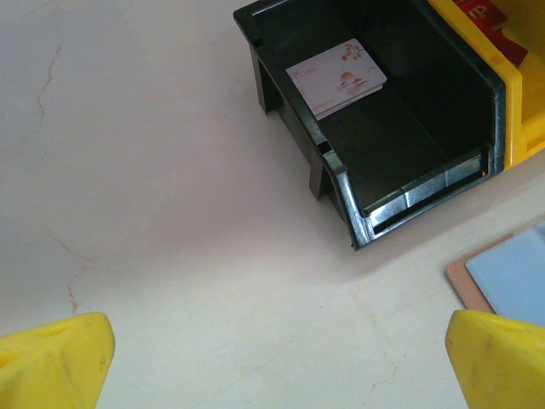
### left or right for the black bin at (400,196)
right

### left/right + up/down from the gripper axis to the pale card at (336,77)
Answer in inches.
right: 2.0 inches, up: 1.8 inches

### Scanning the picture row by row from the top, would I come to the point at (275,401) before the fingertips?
no

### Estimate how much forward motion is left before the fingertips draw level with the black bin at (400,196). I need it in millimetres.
124 millimetres

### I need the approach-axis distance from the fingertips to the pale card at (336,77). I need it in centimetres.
23.6 centimetres

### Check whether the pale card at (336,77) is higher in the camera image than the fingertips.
yes

